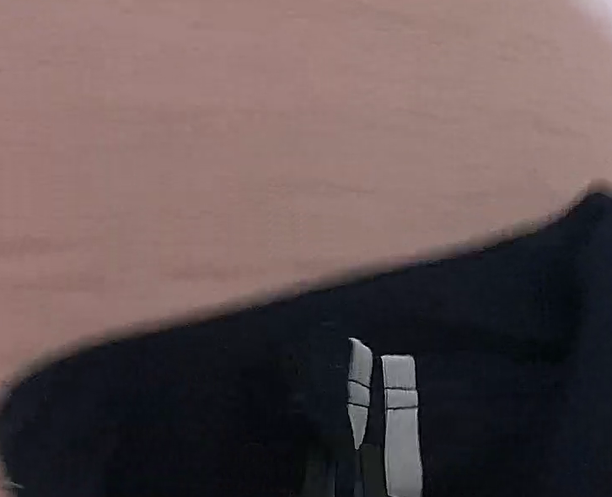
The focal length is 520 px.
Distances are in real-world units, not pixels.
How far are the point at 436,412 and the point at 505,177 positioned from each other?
0.144m

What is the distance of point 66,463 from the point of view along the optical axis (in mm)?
126

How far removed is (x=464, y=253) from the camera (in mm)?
191

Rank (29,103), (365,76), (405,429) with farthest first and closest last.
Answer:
(365,76), (29,103), (405,429)

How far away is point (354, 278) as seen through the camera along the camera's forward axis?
0.181 meters

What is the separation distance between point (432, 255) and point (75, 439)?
0.138m

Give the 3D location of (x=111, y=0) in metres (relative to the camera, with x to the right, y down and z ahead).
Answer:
(-0.110, -0.143, 0.256)

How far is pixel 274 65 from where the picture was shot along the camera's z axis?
0.250 metres

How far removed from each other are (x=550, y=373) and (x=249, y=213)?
0.124 m

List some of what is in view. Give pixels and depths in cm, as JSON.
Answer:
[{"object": "pink bed cover", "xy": [222, 126], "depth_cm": 21.8}]

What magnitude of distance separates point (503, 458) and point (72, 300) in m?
0.149

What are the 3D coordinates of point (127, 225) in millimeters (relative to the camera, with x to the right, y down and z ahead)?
(-64, -9, 180)

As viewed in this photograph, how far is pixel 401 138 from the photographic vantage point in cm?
24.3

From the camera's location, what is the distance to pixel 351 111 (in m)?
0.244

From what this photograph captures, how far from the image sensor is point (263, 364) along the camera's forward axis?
0.504ft

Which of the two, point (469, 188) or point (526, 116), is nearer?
point (469, 188)

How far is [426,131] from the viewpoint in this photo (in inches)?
9.89

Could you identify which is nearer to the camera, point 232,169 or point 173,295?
point 173,295
